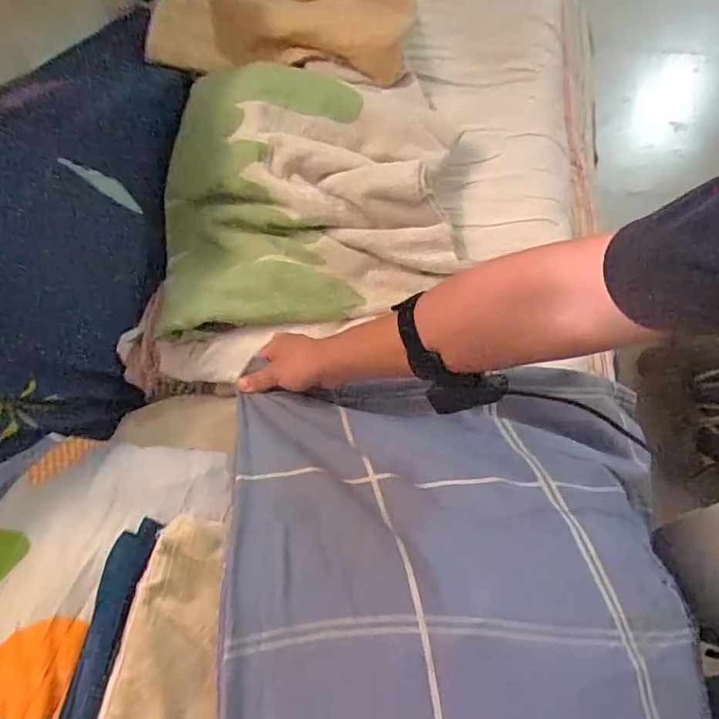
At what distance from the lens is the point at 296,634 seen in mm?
411

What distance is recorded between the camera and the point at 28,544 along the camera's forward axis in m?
0.481

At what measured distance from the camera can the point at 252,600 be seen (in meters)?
0.421

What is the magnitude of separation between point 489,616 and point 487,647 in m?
0.022

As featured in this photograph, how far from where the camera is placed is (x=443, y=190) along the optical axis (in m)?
0.750

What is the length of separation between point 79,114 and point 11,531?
0.544 metres

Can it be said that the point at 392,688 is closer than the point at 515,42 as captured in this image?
Yes

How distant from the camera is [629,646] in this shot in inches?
17.40

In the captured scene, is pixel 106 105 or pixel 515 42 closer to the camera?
pixel 106 105

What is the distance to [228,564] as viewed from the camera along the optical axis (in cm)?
43.6

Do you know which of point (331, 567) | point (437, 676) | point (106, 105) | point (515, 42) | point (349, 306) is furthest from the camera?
point (515, 42)

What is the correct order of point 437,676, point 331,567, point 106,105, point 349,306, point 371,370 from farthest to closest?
point 106,105 → point 349,306 → point 371,370 → point 331,567 → point 437,676

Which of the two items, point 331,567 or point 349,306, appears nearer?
point 331,567

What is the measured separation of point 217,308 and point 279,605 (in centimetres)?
36.9

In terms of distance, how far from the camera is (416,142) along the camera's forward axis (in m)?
0.733

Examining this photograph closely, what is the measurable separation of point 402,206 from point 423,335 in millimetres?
299

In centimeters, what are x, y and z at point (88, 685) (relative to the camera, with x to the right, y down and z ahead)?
(-20.5, 24.7, 40.9)

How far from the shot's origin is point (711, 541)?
1.895 ft

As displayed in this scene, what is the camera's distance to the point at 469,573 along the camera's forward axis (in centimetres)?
44.6

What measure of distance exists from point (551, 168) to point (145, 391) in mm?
642

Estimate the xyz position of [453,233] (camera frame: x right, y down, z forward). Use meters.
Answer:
(0.123, -0.166, 0.710)

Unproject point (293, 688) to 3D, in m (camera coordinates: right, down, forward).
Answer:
(-0.049, 0.245, 0.402)

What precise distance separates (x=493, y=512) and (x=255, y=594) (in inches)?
8.63
